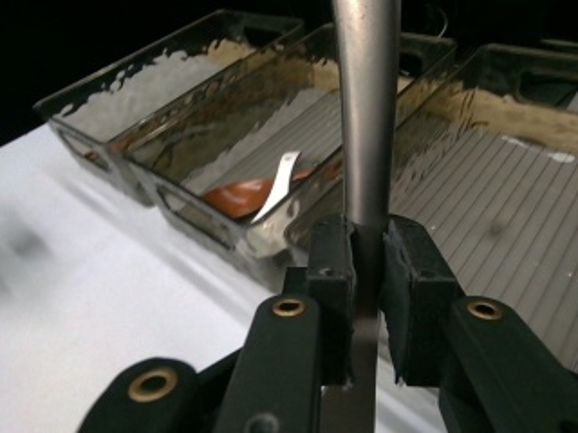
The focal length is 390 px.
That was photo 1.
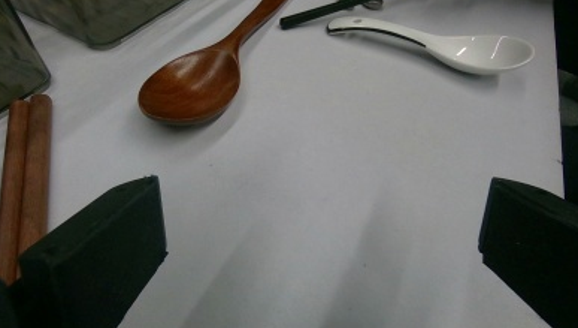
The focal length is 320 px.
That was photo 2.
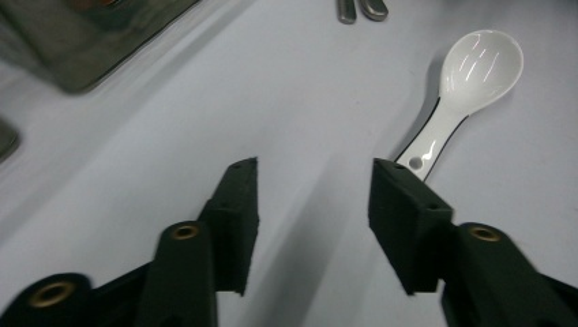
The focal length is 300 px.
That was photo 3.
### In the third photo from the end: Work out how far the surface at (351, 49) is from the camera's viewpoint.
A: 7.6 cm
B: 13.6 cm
A: 7.6 cm

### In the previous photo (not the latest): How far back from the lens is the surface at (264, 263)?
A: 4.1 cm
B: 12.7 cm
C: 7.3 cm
B: 12.7 cm

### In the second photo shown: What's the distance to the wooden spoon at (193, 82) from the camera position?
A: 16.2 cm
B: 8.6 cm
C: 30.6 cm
A: 16.2 cm

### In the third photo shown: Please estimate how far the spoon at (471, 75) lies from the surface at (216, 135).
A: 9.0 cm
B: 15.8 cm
B: 15.8 cm

